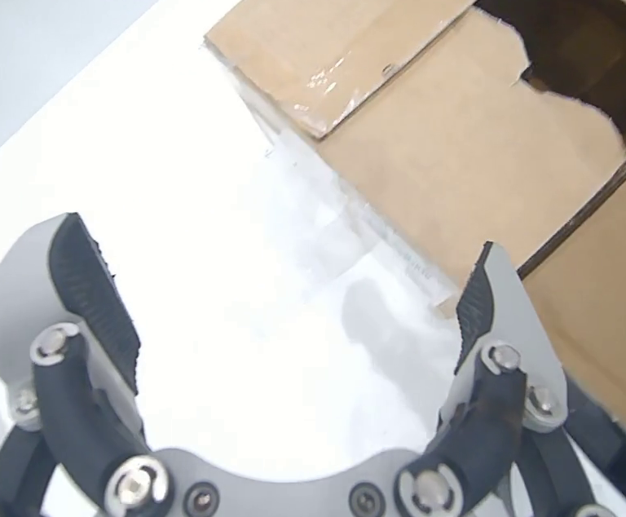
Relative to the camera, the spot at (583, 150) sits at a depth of 19.1 centimeters.
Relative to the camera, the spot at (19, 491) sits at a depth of 7.0 centimeters.
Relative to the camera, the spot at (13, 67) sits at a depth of 132.1 centimeters.
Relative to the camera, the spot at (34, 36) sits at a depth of 133.2 centimeters.
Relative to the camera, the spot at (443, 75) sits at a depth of 21.1 centimeters.
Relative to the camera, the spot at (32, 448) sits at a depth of 7.6 centimeters.
